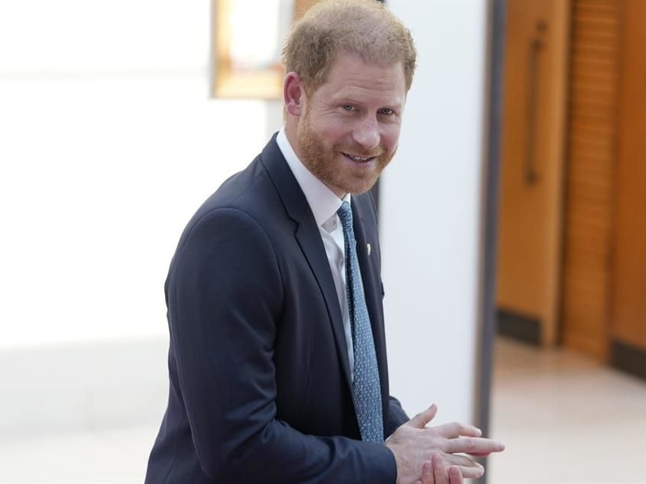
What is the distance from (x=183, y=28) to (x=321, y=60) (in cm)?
240

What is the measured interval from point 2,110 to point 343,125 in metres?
2.11

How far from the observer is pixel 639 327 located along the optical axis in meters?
11.1

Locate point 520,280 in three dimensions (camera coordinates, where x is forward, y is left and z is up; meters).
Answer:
(12.35, -1.07, -0.21)

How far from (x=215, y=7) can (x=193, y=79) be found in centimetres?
19

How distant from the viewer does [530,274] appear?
1222cm

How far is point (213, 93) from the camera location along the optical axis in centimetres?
582

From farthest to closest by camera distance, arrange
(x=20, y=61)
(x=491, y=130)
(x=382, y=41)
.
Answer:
(x=491, y=130) → (x=20, y=61) → (x=382, y=41)

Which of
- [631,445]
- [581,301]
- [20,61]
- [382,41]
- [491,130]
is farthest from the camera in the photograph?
[581,301]

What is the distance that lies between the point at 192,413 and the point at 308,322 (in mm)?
242

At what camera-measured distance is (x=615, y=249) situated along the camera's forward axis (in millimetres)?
11370

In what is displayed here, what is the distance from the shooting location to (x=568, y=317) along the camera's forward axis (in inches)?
480

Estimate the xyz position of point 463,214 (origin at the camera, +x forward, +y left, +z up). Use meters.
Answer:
(6.61, -0.41, 0.08)

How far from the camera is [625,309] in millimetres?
11253

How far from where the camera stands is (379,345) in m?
3.79

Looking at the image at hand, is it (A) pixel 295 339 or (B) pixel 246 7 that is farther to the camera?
(B) pixel 246 7

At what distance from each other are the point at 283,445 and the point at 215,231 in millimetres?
324

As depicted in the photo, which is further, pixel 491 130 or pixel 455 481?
pixel 491 130

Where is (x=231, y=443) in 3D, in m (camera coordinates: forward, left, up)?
(3.23, 0.13, -0.29)

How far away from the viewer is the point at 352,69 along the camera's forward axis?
10.8ft

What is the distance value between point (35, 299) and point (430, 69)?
4.67ft

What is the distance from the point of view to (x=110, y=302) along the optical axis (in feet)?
18.8

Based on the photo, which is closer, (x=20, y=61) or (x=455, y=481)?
(x=455, y=481)
